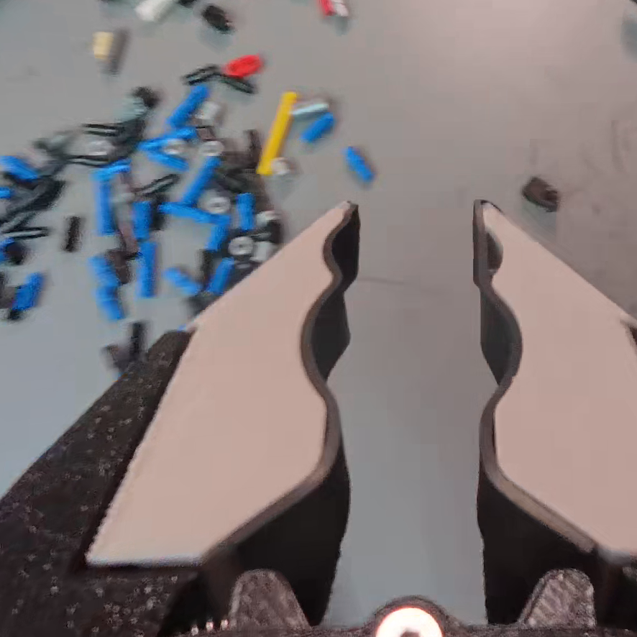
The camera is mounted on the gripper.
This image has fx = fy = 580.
How far does the spot at (103,305) lie from the point of view of this shot?

I'd say 26.2 centimeters.

Depth ordering question: the spot at (285,84) in front of the spot at (484,553) relative to the camera?

No.

distance camera the spot at (100,543)

Looks like 7.2 centimeters.

Using depth, how far is the spot at (100,543) from the spot at (103,305)?

About 20.2 centimeters.

